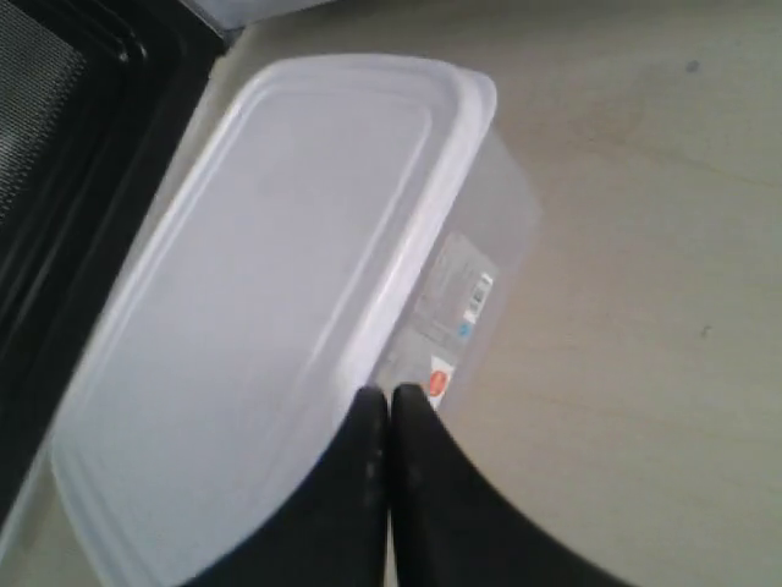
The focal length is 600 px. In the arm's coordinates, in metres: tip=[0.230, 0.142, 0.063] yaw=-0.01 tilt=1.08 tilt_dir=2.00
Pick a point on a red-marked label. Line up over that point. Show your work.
Red-marked label: at (438, 380)
Going straight down, the gripper lands at: (556, 502)
Gap right in the picture ~ -0.025 m
Gap up in the picture ~ 0.036 m
Picture right, in the arm's axes = (cos(yaw), sin(yaw)) = (cos(-0.01), sin(-0.01)) = (1.000, -0.010)
Picture up, in the arm's axes = (-sin(yaw), cos(yaw)) = (0.010, 1.000)
Move = gap right * picture right + gap up * picture up = -0.025 * (1.000, -0.010) + 0.036 * (0.010, 1.000) = (-0.025, 0.036) m
Target = tip + move = (0.230, 0.142) + (-0.025, 0.036) = (0.205, 0.178) m
Length of the move = sqrt((-0.025)**2 + 0.036**2) = 0.044 m
Lined up before the move (within 0.02 m)? 0.044 >= 0.02, so no
